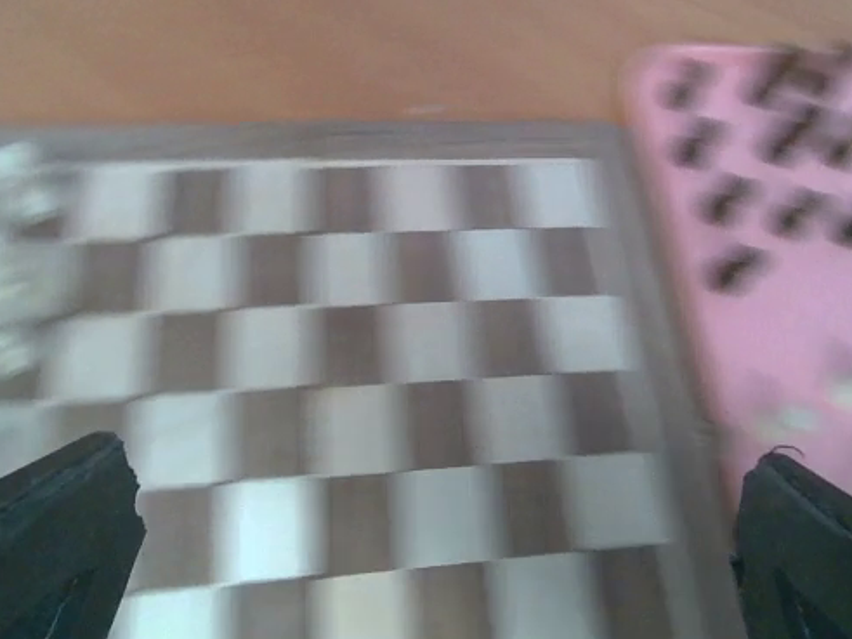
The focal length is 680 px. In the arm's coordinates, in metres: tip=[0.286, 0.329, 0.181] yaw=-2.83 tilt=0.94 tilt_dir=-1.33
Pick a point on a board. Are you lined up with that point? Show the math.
Board: at (818, 177)
Going straight down, the gripper lands at: (395, 555)
Offset right in the image ≈ 0.205 m
Offset up in the image ≈ 0.178 m
Image right, in the arm's axes = (cos(yaw), sin(yaw)) = (cos(-2.83), sin(-2.83)) = (-0.952, -0.307)
Image up, in the arm's axes = (-sin(yaw), cos(yaw)) = (0.307, -0.952)
Move = offset right × image right + offset up × image up = 0.205 × (-0.952, -0.307) + 0.178 × (0.307, -0.952) = (-0.141, -0.232) m
New position = tip + move = (0.286, 0.329) + (-0.141, -0.232) = (0.145, 0.097) m
Length of the move = √((-0.141)² + (-0.232)²) = 0.271 m
Lined up (within 0.02 m)? 0.271 ≥ 0.02, so no
